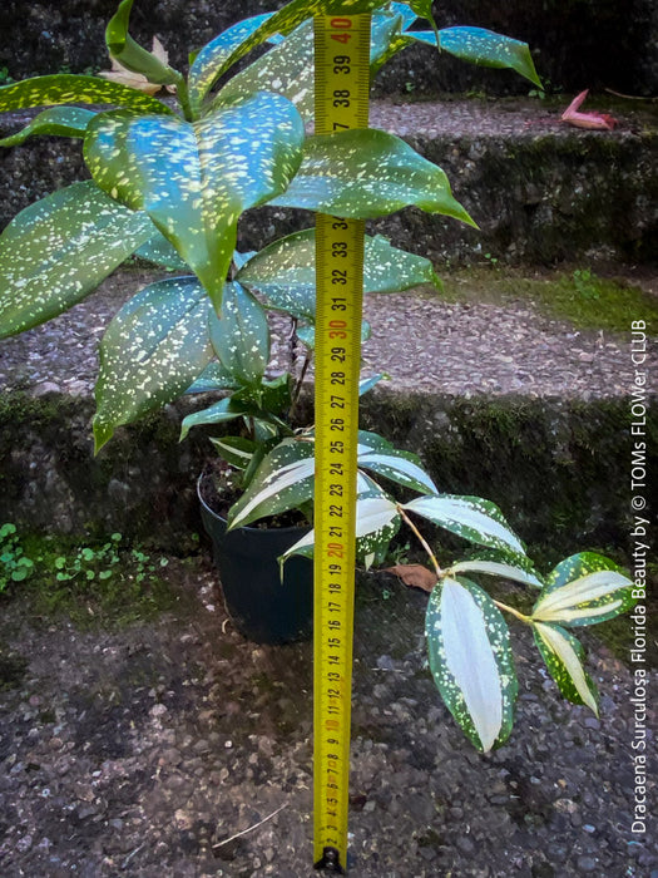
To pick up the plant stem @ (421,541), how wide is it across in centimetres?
It's about 0.3 centimetres across.
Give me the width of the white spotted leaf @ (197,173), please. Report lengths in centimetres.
It measures about 6.2 centimetres.
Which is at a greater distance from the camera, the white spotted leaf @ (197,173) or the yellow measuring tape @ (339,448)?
The yellow measuring tape, I'd say.
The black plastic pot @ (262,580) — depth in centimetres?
Roughly 66.5 centimetres from the viewpoint.
